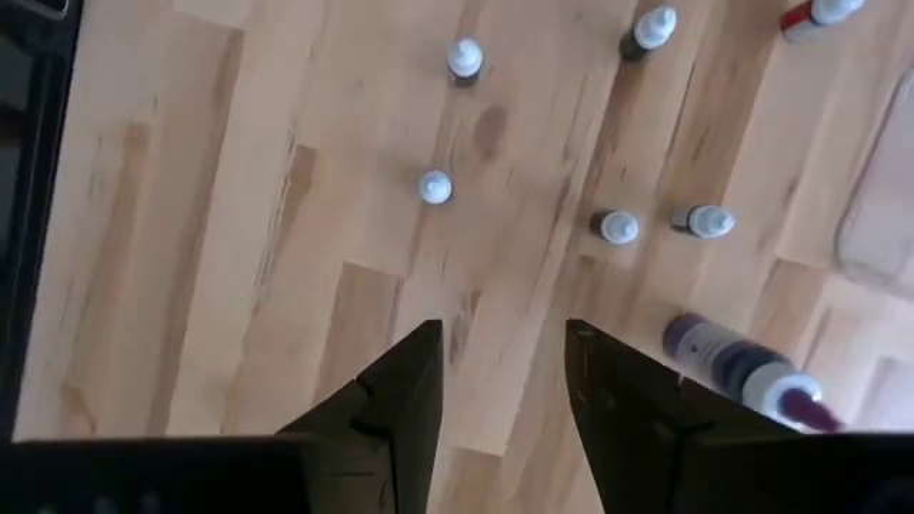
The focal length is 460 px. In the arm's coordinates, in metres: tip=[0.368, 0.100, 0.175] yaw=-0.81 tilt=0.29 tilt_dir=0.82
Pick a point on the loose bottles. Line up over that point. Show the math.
Loose bottles: at (434, 186)
Going straight down, the gripper lands at: (482, 268)
Gap right in the picture ~ -0.027 m
Gap up in the picture ~ 0.047 m
Picture right, in the arm's axes = (cos(yaw), sin(yaw)) = (cos(-0.81), sin(-0.81)) = (0.689, -0.724)
Picture up, in the arm's axes = (-sin(yaw), cos(yaw)) = (0.724, 0.689)
Move = gap right * picture right + gap up * picture up = -0.027 * (0.689, -0.724) + 0.047 * (0.724, 0.689) = (0.015, 0.052) m
Target = tip + move = (0.368, 0.100) + (0.015, 0.052) = (0.383, 0.152) m
Length of the move = sqrt(0.015**2 + 0.052**2) = 0.054 m
Lined up before moving (within 0.02 m)? 0.054 >= 0.02, so no
